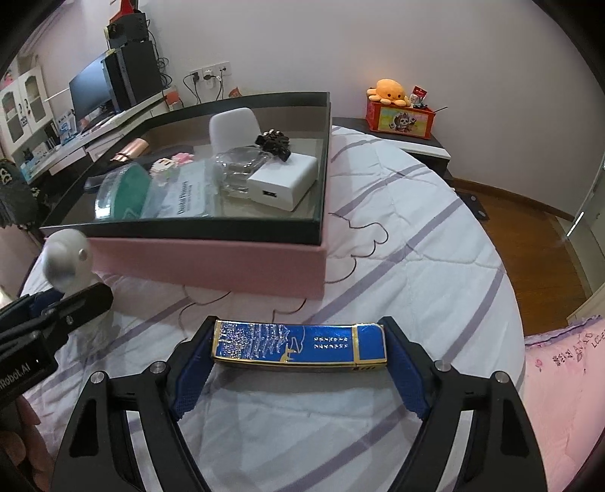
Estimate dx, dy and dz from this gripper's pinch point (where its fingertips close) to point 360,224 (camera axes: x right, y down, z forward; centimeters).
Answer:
(4.4, -6.2, 3.5)

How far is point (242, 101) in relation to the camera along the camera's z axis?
0.24 meters

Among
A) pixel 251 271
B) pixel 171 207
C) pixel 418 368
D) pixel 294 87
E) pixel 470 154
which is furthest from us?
pixel 470 154

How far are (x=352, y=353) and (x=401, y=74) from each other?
1.39 m

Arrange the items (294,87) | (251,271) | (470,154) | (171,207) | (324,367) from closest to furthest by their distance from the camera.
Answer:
(324,367) < (251,271) < (171,207) < (294,87) < (470,154)

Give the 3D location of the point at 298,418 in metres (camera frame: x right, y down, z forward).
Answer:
(0.000, 0.075, 0.092)

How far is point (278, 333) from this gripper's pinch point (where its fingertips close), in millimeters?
31

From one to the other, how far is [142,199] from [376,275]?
192mm

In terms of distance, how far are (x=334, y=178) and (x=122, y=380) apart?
209 millimetres

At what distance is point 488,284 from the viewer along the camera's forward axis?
4.90 inches

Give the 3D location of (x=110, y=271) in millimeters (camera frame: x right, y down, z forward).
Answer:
(-157, 10, 149)

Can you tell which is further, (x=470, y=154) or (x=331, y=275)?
(x=470, y=154)

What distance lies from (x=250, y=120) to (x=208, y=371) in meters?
0.21

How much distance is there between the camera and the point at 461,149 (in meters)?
1.12

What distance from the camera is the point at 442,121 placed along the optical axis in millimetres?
1020

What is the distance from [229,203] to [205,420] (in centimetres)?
16.0

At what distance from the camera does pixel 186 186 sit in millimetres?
152

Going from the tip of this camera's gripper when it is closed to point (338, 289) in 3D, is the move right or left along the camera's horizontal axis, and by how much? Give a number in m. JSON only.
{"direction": "right", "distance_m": 0.022}

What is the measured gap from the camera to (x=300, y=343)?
9.7cm

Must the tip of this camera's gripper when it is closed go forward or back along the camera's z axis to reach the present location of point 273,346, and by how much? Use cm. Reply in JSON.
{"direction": "back", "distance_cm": 3.3}

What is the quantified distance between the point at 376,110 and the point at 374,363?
1.15 m

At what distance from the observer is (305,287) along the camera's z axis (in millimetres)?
122

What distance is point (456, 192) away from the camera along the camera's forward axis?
4.227 feet

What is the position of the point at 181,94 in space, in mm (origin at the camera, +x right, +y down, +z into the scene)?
(-697, -986, 1006)

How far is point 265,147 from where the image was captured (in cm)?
17.7

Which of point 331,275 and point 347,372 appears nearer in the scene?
point 347,372

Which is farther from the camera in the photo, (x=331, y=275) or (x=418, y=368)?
(x=331, y=275)
